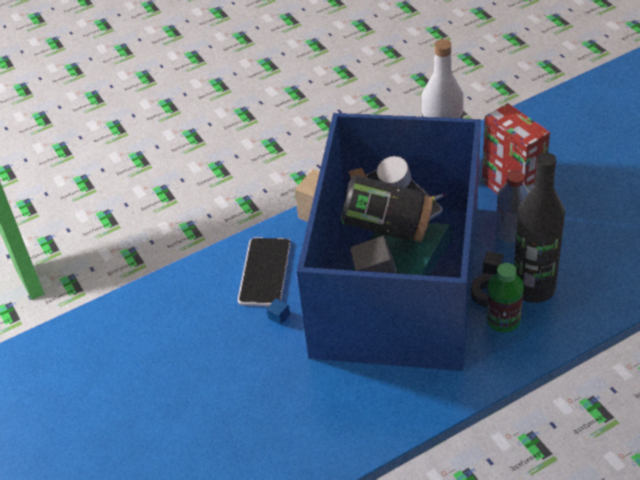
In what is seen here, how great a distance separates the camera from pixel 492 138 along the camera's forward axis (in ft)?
6.586

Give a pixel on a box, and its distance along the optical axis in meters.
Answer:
(511,146), 1.969 meters

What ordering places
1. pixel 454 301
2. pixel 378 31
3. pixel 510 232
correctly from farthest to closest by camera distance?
pixel 378 31, pixel 510 232, pixel 454 301

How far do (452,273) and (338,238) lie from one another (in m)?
0.226

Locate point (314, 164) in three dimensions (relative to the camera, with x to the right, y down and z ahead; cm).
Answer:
(-1.7, -23.8, 345.9)

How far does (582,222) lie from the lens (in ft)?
6.626

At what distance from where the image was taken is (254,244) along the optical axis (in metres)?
2.033

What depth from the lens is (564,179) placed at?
2101 millimetres

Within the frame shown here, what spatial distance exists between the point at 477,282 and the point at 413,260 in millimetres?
152

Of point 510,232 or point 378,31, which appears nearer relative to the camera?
point 510,232

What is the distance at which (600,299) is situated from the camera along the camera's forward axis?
1.891 meters

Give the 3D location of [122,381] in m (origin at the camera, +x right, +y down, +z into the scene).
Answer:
(-0.332, 0.238, 1.847)

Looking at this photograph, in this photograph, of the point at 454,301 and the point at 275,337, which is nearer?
the point at 454,301

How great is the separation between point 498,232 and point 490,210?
0.292 feet

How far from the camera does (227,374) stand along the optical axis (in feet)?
6.038

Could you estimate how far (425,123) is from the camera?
75.61 inches

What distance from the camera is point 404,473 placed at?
266.7 centimetres

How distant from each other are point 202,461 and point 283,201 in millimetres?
1695
